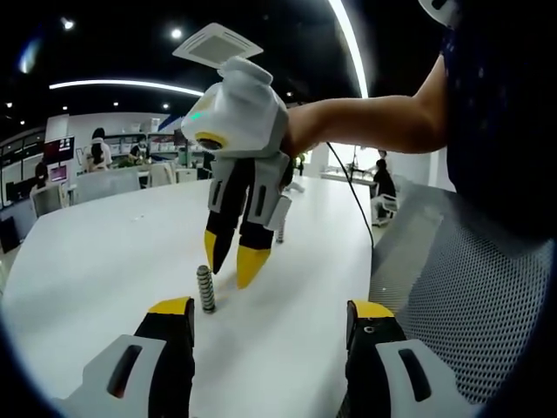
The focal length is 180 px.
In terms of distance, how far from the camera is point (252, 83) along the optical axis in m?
0.101

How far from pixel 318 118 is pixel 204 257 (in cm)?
27.1

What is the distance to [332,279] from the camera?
25.7 cm

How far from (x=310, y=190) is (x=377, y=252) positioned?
2.579 feet

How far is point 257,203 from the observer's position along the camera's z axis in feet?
0.522

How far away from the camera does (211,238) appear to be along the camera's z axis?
7.23 inches

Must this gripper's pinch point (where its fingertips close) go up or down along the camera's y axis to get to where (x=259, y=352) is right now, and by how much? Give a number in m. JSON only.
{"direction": "down", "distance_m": 0.068}

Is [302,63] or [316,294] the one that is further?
[302,63]

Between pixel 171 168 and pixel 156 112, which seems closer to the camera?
pixel 171 168

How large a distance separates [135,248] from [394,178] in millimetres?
4522

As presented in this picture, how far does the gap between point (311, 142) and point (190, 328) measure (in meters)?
0.187

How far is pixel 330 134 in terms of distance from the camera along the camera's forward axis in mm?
190

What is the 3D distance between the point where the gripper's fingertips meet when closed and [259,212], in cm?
7.8

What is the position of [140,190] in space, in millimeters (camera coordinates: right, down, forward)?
(-839, -161, 906)

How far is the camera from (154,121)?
146.07 inches

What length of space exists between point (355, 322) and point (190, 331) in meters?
0.086

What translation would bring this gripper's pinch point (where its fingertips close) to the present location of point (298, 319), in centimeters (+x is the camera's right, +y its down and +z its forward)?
(2.1, 5.6, 6.7)

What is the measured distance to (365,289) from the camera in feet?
0.761

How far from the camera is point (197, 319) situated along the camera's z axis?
0.544ft

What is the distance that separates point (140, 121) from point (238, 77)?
211.52 inches

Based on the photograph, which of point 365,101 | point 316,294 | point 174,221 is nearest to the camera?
point 365,101

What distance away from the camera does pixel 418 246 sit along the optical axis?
227mm

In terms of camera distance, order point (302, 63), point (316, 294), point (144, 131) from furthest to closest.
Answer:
1. point (144, 131)
2. point (302, 63)
3. point (316, 294)

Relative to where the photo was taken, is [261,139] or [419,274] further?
[419,274]

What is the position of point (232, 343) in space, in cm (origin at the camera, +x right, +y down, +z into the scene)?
(-4.2, 12.3, 14.3)

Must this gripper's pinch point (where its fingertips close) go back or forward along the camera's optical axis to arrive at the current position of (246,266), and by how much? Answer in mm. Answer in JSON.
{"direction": "forward", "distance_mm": 46}

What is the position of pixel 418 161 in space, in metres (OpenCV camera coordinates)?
(3.270, -1.263, 3.182)
